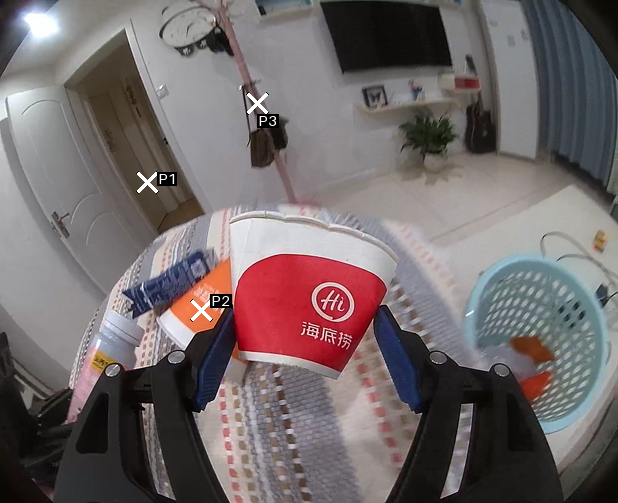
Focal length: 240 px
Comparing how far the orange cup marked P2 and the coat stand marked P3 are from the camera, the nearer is the orange cup.
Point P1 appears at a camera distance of 243.6 cm.
